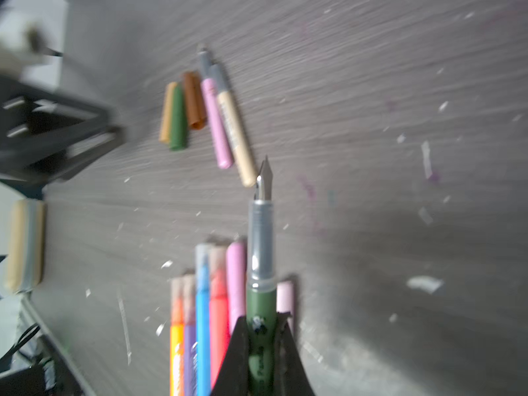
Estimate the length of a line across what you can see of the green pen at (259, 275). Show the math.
True size ≈ 1.0 cm
Opposite edges: (247, 275), (274, 276)
Apparent size = √((274 - 247)² + (276 - 275)²) = 27 px
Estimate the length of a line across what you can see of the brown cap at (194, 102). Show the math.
True size ≈ 5.7 cm
Opposite edges: (188, 71), (199, 129)
Apparent size = √((199 - 188)² + (129 - 71)²) = 59 px
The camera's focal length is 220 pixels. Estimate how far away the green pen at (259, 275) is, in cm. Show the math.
Distance = focal length · true size / apparent size = 220 · 1.0 / 27 = 8.1 cm
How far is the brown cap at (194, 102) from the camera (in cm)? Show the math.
Distance = focal length · true size / apparent size = 220 · 5.7 / 59 = 21.3 cm
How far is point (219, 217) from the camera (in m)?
0.189
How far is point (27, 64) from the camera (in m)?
0.211
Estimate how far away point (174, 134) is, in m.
0.213
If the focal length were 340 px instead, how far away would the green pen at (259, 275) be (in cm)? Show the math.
Distance = focal length · true size / apparent size = 340 · 1.0 / 27 = 12.6 cm
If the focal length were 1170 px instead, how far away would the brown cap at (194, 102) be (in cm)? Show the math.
Distance = focal length · true size / apparent size = 1170 · 5.7 / 59 = 113.0 cm
